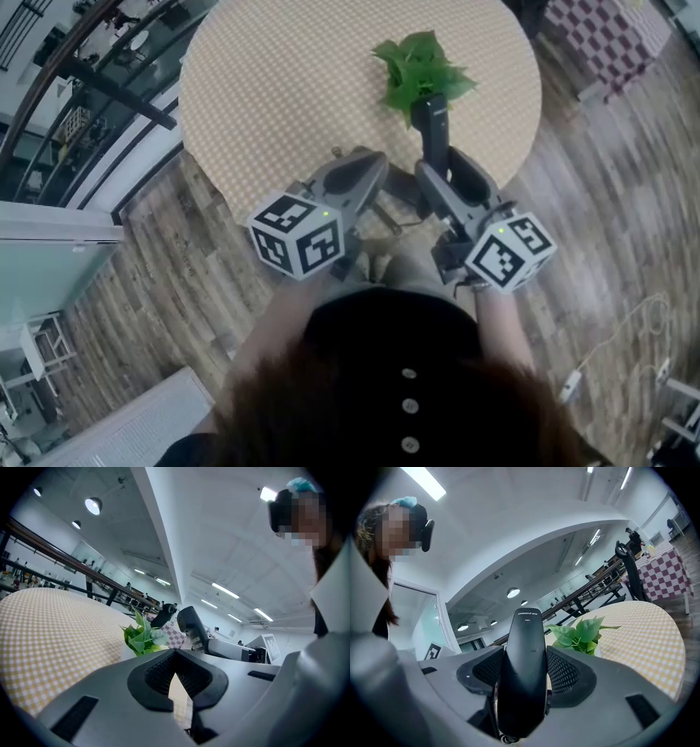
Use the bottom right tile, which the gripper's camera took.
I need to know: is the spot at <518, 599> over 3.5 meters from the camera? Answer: Yes.
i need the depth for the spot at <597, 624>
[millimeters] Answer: 155 millimeters.
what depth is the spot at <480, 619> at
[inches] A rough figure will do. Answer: 174 inches.
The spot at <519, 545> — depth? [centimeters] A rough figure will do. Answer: 125 centimeters.
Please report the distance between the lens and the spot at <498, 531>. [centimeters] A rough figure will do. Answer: 137 centimeters.
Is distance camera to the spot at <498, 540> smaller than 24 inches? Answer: No.
